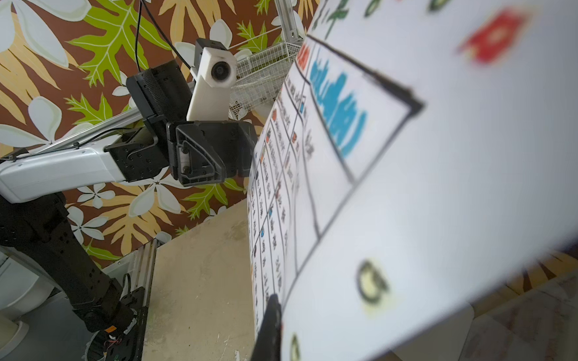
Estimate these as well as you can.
Guess how far point (81,205) is from the lens. (in centimetres)
67 cm
Guess how far point (276,318) is from the lens. (in centimetres)
8 cm
Guess how far point (65,129) is from the lens. (in centimetres)
58 cm
Guess how far point (228,273) is from the lens. (in centimetres)
61 cm
Guess how far point (162,158) is from the lens. (in centimetres)
32 cm
